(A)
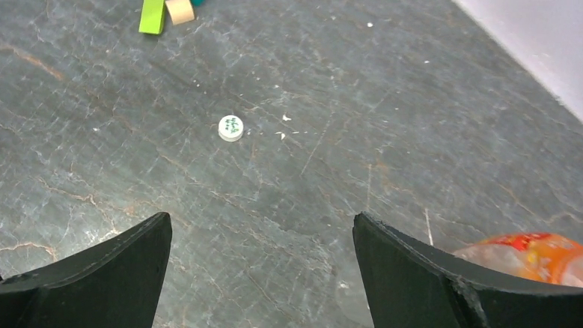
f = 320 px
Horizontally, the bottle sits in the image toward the right.
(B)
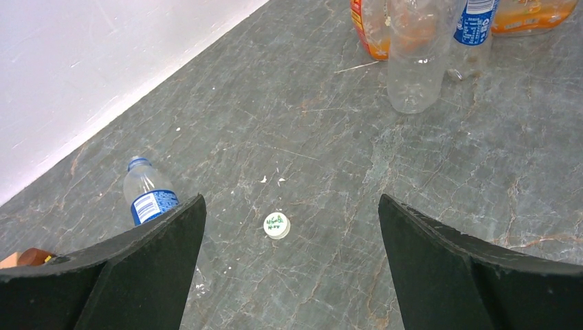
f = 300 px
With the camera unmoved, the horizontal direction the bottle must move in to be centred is left.
